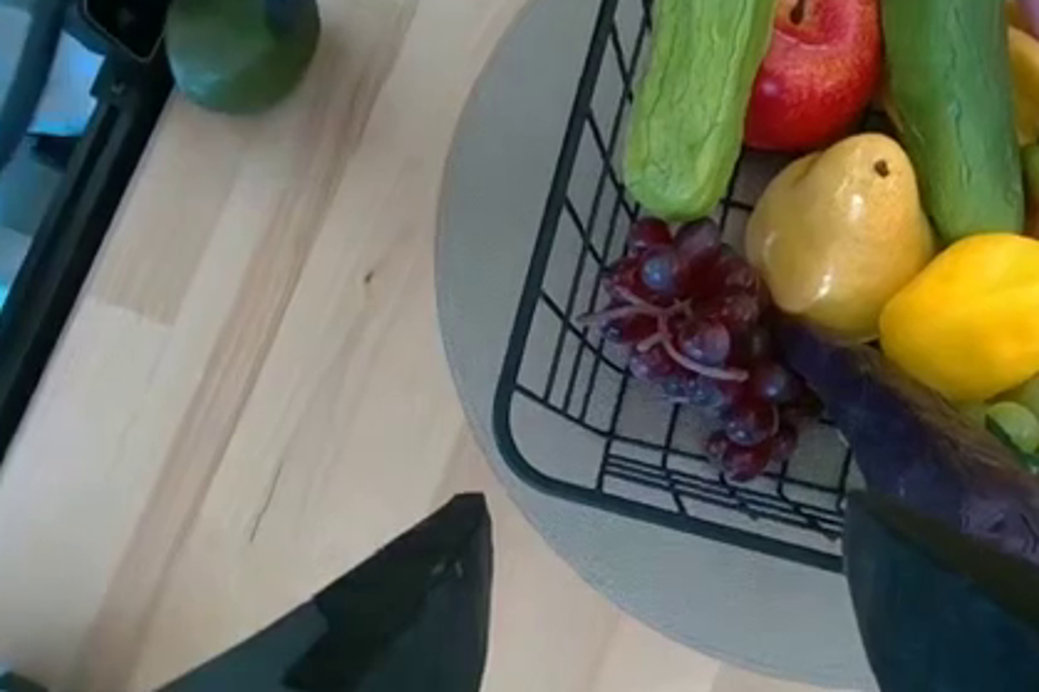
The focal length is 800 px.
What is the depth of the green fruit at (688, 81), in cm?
27.7
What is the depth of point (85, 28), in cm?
33.7
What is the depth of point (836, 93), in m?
0.296
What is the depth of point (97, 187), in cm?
37.4
